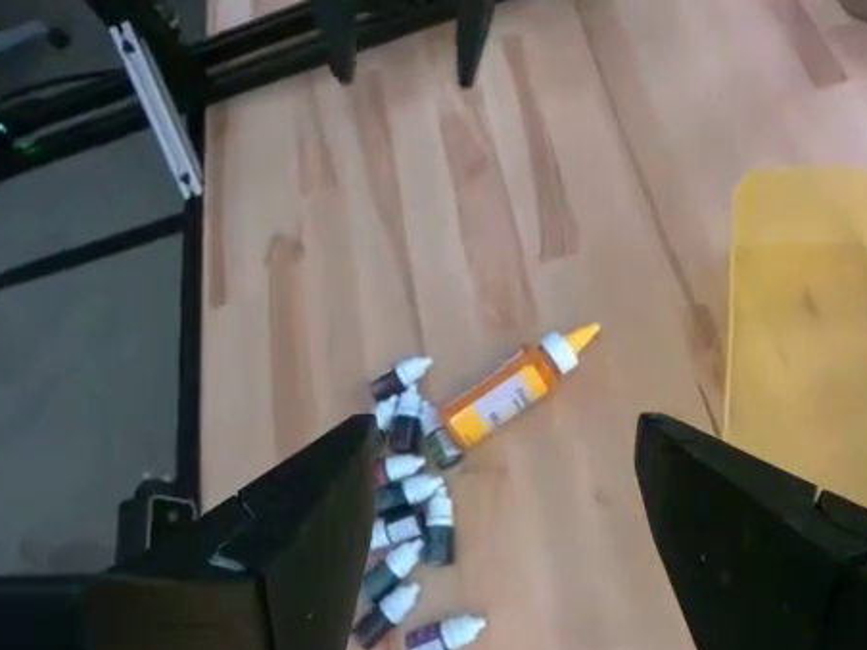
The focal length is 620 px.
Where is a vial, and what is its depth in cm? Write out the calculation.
Pixel: (394, 606)
Edges: (358, 642), (415, 585)
Span in pixels = sqrt((415 - 358)^2 + (642 - 585)^2) = 81 px
Actual span ≈ 4.7 cm
Depth = focal length * actual span / span in pixels = 620 * 4.7 / 81 = 36.0 cm
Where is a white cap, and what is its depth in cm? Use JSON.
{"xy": [555, 346], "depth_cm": 40.4}
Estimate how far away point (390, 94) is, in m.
0.568
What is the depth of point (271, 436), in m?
0.463
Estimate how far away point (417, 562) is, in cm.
39.6
